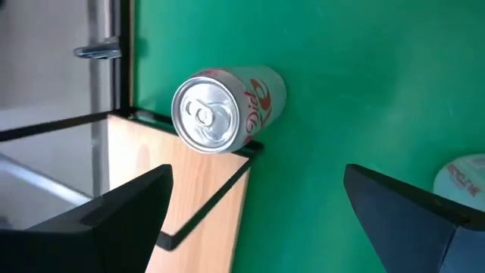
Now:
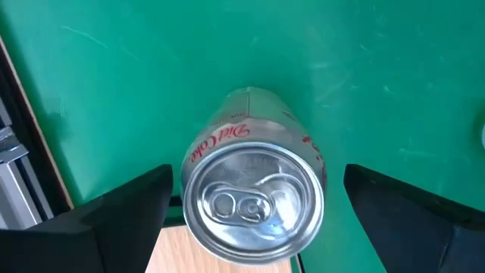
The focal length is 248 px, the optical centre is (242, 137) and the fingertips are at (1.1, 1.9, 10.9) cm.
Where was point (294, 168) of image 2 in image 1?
[231, 104]
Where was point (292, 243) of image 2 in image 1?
[218, 148]
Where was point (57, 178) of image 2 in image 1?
[129, 84]
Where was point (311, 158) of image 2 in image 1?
[243, 103]
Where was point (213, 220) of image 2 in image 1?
[184, 115]
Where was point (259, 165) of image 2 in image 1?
[216, 95]
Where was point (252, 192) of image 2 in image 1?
[206, 107]
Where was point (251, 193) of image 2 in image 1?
[205, 107]
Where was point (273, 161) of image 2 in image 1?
[223, 96]
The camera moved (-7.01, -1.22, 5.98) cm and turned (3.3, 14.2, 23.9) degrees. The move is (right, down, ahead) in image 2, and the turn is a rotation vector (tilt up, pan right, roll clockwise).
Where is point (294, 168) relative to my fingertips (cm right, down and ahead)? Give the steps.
Match in image 1: (231, 104)
Lens distortion: small
Without the rotation = (231, 104) rotated by (-3.3, -14.2, -23.9) degrees = (159, 138)
Shift in x = 159 − 294 = -135 px
Pixels from centre = 159 − 242 = -83 px
Depth = (focal length × move right − pixels from centre × move ahead) / shift = (248 × (-7.01) − (-83) × 5.98) / (-135) = (-1738.48 − (-496.34)) / (-135) = -1242.14 / (-135) = 9.2 cm
Right of the camera = (x − centre x) × depth / focal length = (294 − 242) × 9.2 / 248 = 1.9 cm
Down from the camera = (y − centre y) × depth / focal length = (168 − 137) × 9.2 / 248 = 1.1 cm
Offset = (right, down, depth) − fingertips = (1.9, 1.1, 9.2) − (1.1, 1.9, 10.9) = (0.8, -0.8, -1.7) cm
If I closed now, would that point be between the fingertips? maybe
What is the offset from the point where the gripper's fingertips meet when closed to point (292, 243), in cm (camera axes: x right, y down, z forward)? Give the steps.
Match in image 1: (218, 148)
Lens distortion: small
Without the rotation = (218, 148) rotated by (-3.3, -14.2, -23.9) degrees = (165, 186)
Shift in x = 165 − 292 = -127 px
Pixels from centre = 165 − 242 = -77 px
Depth = (focal length × move right − pixels from centre × move ahead) / shift = (248 × (-7.01) − (-77) × 5.98) / (-127) = (-1738.48 − (-460.46)) / (-127) = -1278.02 / (-127) = 10.1 cm
Right of the camera = (x − centre x) × depth / focal length = (292 − 242) × 10.1 / 248 = 2.0 cm
Down from the camera = (y − centre y) × depth / focal length = (243 − 137) × 10.1 / 248 = 4.3 cm
Offset = (right, down, depth) − fingertips = (2.0, 4.3, 10.1) − (1.1, 1.9, 10.9) = (0.9, 2.4, -0.8) cm
If I closed now, would that point be between the fingertips? no
